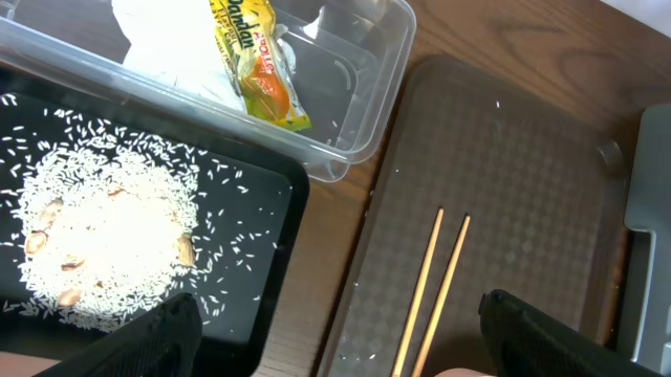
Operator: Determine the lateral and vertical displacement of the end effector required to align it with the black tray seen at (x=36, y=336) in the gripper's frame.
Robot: 23.3 cm to the left, 14.5 cm down
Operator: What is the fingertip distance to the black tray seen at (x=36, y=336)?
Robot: 29.7 cm
